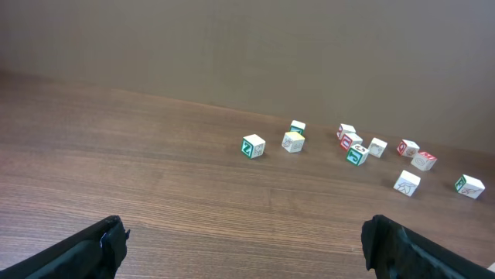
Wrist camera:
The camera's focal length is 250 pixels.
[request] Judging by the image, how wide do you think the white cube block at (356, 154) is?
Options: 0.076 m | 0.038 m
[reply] 0.038 m
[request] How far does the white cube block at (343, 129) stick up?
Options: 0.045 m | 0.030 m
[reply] 0.030 m
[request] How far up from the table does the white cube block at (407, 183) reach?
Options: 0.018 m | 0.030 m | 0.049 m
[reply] 0.030 m
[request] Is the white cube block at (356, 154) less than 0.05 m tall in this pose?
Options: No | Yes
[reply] Yes
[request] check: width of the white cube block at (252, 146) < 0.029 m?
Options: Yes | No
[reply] No
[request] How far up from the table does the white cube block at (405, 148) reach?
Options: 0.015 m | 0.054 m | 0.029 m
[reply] 0.029 m
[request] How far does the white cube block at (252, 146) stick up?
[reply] 0.030 m.
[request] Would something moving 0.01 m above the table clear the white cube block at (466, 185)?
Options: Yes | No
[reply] No
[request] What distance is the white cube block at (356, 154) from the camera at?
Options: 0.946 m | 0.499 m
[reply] 0.499 m
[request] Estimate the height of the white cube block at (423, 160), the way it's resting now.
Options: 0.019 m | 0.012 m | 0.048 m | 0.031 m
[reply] 0.031 m
